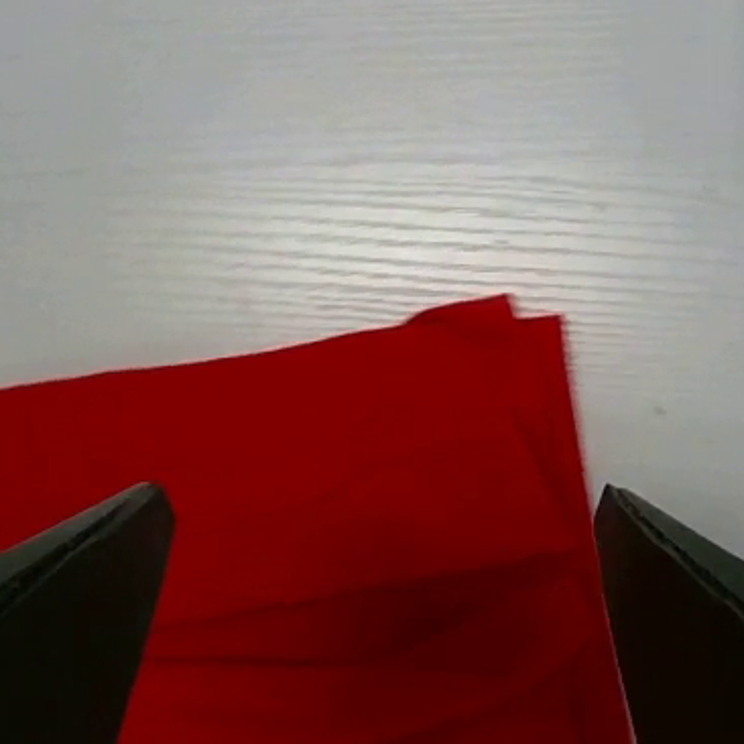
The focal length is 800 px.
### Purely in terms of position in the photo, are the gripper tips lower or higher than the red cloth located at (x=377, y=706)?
higher

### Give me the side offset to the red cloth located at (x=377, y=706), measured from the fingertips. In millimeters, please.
left 6

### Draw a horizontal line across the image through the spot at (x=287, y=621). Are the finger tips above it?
yes

